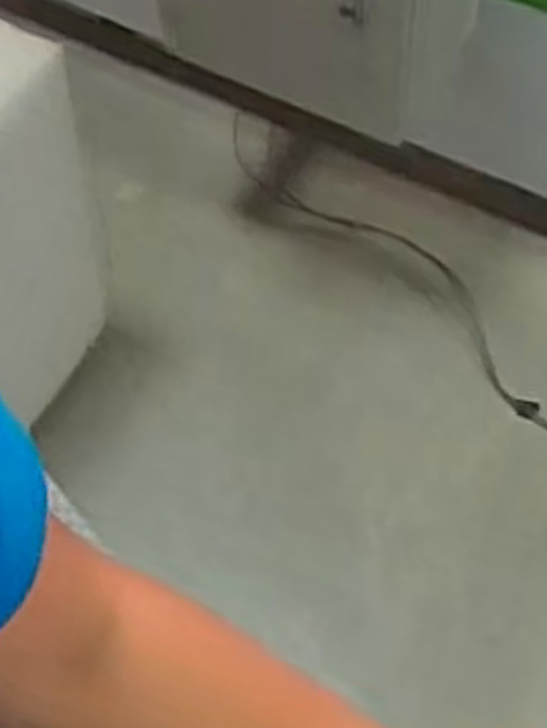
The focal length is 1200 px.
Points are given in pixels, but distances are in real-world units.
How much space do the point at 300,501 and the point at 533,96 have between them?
0.58 meters

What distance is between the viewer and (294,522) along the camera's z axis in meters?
1.54

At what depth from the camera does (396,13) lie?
1127 mm

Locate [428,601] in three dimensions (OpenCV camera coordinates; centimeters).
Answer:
(19.1, 29.2, 147.8)

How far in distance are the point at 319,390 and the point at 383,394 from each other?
0.09 m

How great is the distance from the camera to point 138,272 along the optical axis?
1.62 m

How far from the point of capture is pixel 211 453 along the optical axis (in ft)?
5.16

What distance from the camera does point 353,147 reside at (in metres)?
1.71

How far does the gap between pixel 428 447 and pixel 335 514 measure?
0.482 ft

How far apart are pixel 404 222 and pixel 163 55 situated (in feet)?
1.44

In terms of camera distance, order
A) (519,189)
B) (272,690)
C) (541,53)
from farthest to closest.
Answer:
1. (519,189)
2. (541,53)
3. (272,690)

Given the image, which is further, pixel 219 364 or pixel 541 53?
pixel 219 364

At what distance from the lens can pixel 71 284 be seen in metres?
1.42

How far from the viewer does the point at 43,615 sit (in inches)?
15.85

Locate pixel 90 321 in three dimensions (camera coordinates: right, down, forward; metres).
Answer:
(-0.230, -0.053, 1.504)

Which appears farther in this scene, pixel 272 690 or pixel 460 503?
pixel 460 503

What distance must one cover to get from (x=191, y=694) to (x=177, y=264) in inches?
47.50

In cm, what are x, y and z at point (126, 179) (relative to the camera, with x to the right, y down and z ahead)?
(-20.3, -25.4, 165.3)

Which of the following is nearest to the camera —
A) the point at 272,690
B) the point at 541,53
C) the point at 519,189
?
the point at 272,690

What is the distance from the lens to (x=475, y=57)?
4.664 feet

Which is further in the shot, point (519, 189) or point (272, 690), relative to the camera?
point (519, 189)

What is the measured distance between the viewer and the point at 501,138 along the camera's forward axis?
4.952 feet

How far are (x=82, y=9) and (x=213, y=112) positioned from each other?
0.839ft
